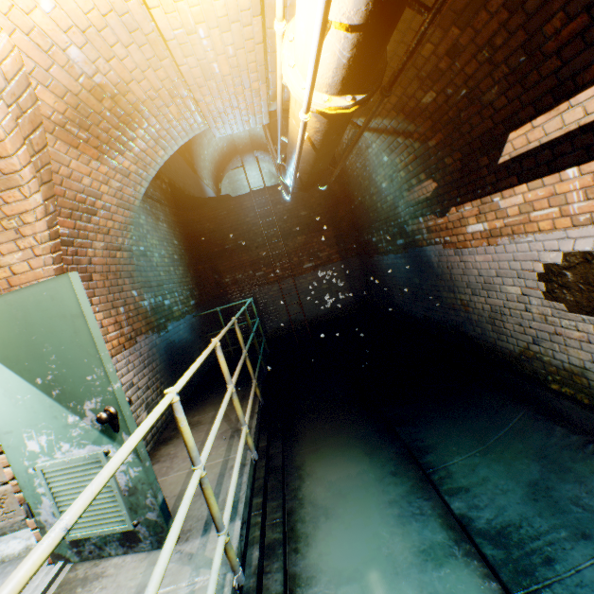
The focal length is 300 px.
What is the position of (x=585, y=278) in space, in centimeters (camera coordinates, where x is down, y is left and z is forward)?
(-15, -227, 237)

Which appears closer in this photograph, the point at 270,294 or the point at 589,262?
the point at 589,262

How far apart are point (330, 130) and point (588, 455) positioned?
11.3ft

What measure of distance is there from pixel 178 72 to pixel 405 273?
15.9ft

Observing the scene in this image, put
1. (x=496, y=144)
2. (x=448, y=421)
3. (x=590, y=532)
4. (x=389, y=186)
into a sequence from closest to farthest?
(x=590, y=532), (x=496, y=144), (x=448, y=421), (x=389, y=186)

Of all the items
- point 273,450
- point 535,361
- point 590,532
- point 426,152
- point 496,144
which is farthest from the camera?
point 273,450

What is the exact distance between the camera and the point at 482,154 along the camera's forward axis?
2.95 m

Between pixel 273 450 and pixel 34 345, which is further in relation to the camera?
pixel 273 450

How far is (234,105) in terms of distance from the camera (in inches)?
143

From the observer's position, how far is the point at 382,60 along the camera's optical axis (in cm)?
171

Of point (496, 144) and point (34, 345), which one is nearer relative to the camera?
point (34, 345)

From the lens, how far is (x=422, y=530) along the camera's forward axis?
285 centimetres

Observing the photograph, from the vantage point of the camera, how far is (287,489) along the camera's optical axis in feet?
12.7

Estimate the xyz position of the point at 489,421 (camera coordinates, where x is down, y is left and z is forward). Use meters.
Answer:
(1.46, -2.27, 3.56)

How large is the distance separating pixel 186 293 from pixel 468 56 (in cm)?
630

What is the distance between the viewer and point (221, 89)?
3.26m

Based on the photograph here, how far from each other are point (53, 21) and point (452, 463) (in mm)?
5056

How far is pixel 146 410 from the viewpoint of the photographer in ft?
13.1

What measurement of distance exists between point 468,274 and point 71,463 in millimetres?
4534

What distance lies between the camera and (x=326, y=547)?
117 inches

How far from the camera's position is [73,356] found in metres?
2.10

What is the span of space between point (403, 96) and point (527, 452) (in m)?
3.85

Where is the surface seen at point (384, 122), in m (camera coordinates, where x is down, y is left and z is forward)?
(-2.19, -1.10, 3.79)
